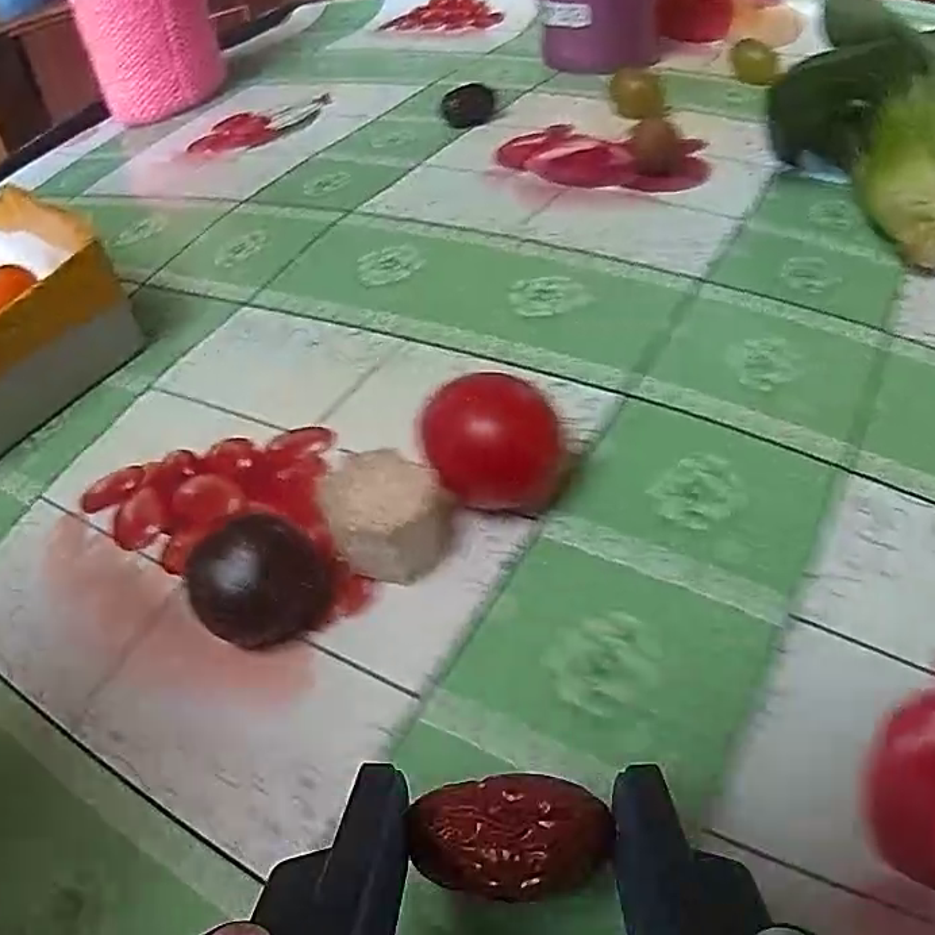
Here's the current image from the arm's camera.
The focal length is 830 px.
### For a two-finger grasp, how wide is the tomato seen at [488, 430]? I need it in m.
0.030 meters

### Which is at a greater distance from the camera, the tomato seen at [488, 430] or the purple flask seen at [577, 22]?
the purple flask

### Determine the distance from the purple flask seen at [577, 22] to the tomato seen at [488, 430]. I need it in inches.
12.1 inches

